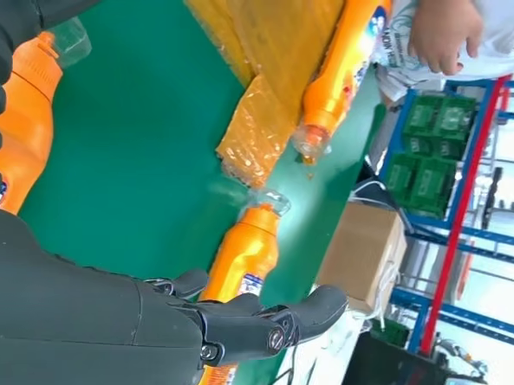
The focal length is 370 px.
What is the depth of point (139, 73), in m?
0.35
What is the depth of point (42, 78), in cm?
21.6
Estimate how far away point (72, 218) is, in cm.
32.5
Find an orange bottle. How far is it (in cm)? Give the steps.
Position in the image: (333, 88)
Edges: (321, 68), (359, 85)
Apparent size = √((359 − 321)² + (85 − 68)²) = 42 px
Physical size ≈ 6.5 cm
Distance from the camera = focal length × physical size ÷ apparent size = 370 × 6.5 ÷ 42 = 57.3 cm
